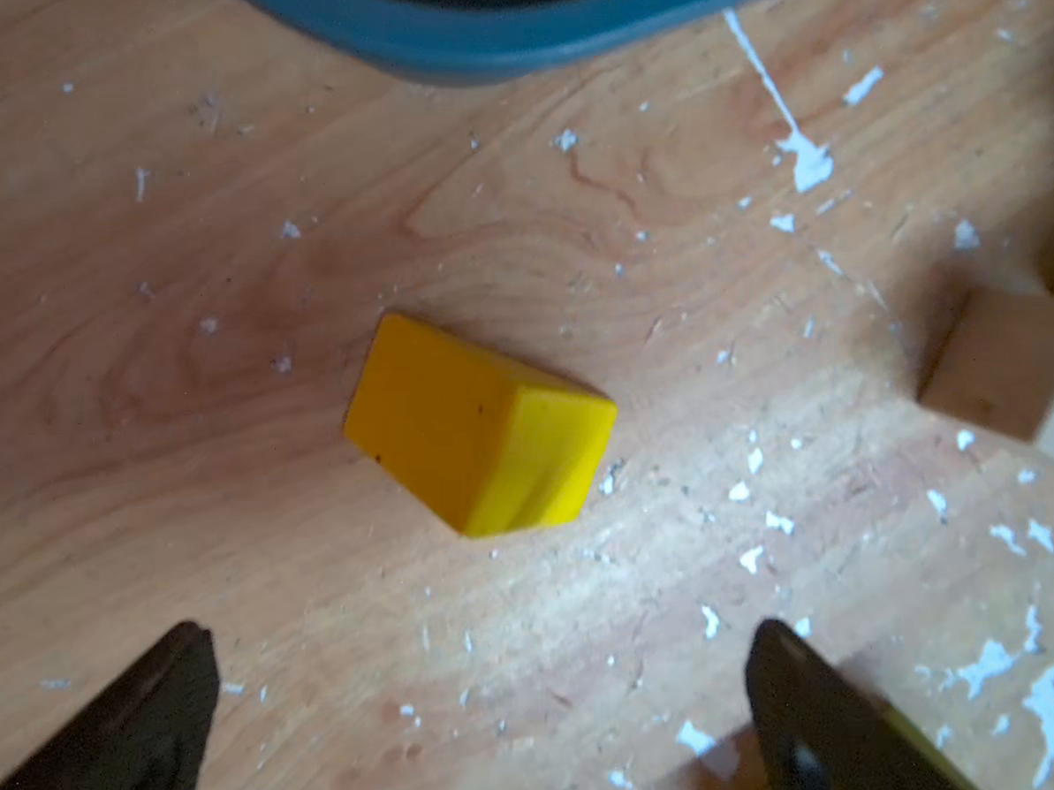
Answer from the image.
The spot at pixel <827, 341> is 0.000 meters above the table.
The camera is 0.135 meters above the table.
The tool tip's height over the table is 0.046 meters.
